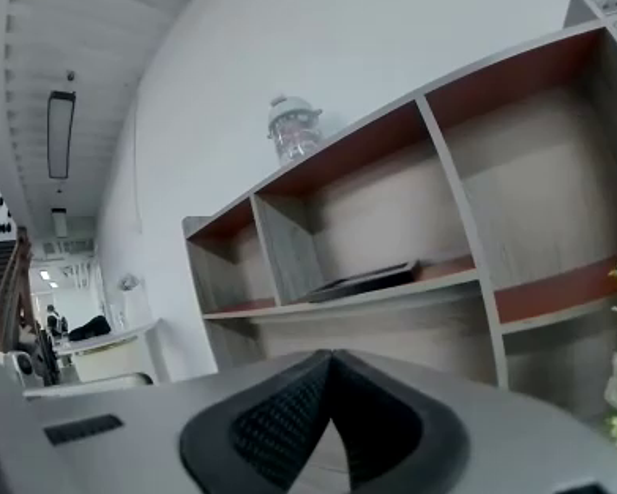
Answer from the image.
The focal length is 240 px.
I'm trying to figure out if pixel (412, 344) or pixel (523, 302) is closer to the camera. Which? Pixel (523, 302).
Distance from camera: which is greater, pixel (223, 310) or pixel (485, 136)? Pixel (223, 310).
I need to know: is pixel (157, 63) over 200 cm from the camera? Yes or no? No.
